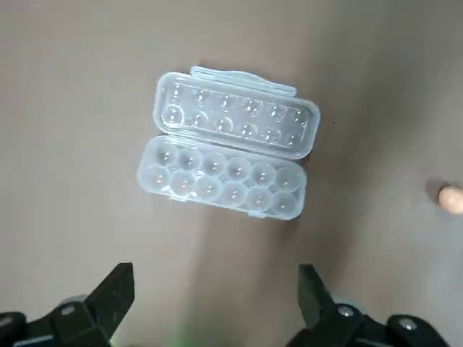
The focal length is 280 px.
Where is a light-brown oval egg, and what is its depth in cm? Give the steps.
Location: (451, 195)
Opposite edges: (450, 186), (450, 212)
Apparent size = 212 - 186 = 26 px
Real size ≈ 5.1 cm
Distance = focal length * real size / apparent size = 280 * 5.1 / 26 = 54.9 cm
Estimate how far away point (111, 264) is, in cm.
60.9
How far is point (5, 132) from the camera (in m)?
0.552
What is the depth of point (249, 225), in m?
0.581
